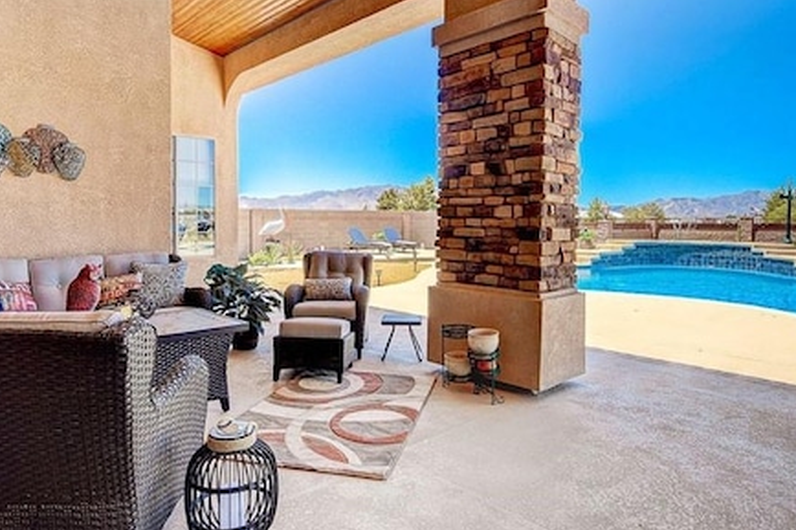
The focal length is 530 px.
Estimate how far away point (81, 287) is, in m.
3.502
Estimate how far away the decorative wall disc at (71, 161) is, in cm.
450.8
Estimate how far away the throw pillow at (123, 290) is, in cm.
423.0
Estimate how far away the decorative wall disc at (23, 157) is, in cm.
427.3
